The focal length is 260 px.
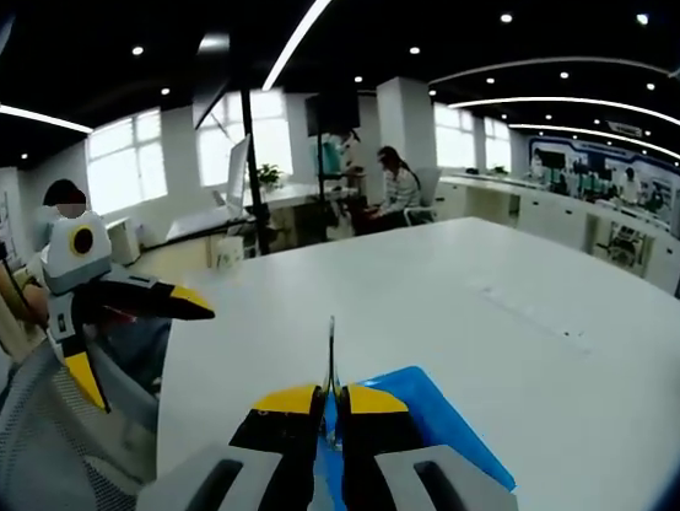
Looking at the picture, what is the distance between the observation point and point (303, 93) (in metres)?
3.989

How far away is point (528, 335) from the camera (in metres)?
0.321

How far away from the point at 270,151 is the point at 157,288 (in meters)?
4.360

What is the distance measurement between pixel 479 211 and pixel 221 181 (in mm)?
3888

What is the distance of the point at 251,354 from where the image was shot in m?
0.343

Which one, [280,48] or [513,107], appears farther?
[513,107]

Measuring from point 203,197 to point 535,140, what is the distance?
8.087 m

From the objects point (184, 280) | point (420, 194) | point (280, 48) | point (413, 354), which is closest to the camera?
point (413, 354)

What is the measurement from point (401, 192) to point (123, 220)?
364.6 cm

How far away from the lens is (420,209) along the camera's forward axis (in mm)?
2105

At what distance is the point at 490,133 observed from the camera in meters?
5.319

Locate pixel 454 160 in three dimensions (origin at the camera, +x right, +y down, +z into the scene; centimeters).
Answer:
(258.1, -212.3, 511.3)

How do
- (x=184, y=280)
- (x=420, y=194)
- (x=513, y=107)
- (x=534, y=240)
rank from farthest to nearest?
(x=513, y=107) > (x=420, y=194) > (x=534, y=240) > (x=184, y=280)

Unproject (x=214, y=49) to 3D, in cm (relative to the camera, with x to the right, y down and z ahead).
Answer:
(-37.3, -63.1, 53.0)

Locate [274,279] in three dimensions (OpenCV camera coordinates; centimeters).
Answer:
(-15.2, 5.6, 58.6)

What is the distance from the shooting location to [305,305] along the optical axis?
0.471 m

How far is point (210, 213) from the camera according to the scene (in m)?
0.920

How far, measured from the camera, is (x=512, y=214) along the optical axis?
3.294 m

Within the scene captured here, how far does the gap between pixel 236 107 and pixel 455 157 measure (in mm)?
4606

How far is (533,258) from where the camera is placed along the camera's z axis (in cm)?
60.1

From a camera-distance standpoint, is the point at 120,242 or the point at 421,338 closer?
the point at 421,338

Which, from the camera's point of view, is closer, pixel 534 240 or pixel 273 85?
pixel 534 240

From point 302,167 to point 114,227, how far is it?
3262mm
